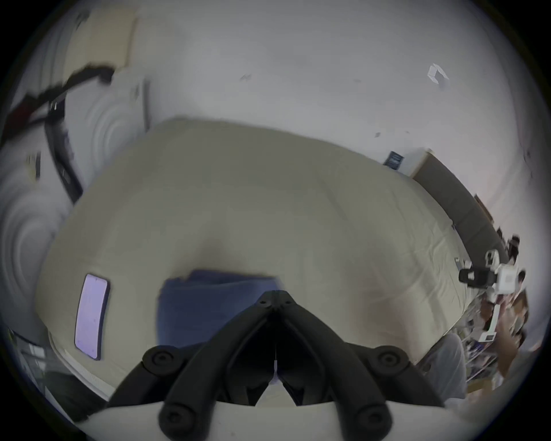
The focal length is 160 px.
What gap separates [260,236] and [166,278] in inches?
8.98

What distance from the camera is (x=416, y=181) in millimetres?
1039

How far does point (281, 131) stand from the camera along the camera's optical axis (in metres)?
0.947

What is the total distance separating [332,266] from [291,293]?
12.4 centimetres

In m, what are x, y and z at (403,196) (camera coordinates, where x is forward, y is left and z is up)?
(0.747, -0.737, 0.141)

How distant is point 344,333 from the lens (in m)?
0.251

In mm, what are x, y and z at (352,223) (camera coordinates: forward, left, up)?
(482, -242, -6)

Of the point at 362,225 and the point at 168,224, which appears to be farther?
the point at 362,225

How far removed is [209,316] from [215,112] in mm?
1032

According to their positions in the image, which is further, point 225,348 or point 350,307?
point 350,307

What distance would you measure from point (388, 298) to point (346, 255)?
6.36 inches

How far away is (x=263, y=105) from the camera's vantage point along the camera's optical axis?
0.814 metres

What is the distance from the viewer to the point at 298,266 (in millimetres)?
345

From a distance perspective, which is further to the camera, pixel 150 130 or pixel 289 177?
pixel 150 130

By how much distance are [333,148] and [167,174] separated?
3.309ft

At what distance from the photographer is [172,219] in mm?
364

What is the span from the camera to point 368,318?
0.905 ft

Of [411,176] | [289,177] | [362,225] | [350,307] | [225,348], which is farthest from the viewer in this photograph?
[411,176]

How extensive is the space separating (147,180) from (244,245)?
0.441 m

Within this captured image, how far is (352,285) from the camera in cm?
33.1

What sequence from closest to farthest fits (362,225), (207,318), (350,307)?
(207,318) < (350,307) < (362,225)

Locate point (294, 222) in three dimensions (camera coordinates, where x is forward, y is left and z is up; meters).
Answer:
(0.437, -0.050, -0.003)

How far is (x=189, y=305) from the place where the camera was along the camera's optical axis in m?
0.238
